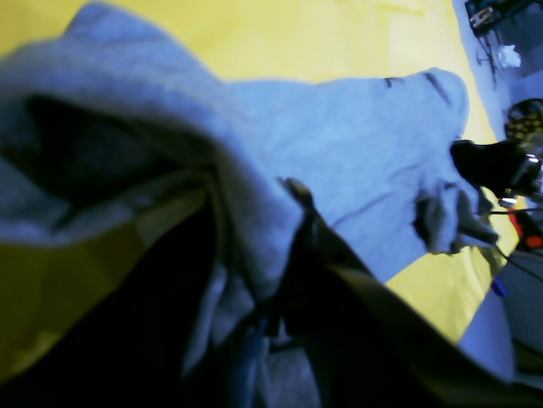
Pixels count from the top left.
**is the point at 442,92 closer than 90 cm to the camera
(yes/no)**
yes

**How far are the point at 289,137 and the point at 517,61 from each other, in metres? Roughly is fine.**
The distance is about 1.13 m.

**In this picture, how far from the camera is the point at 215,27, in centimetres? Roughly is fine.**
23 cm, roughly.

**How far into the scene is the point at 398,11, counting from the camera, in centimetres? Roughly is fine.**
That's 48 cm.

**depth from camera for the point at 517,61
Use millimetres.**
That's 1107 mm.

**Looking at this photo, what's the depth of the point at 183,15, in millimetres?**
218 mm from the camera.

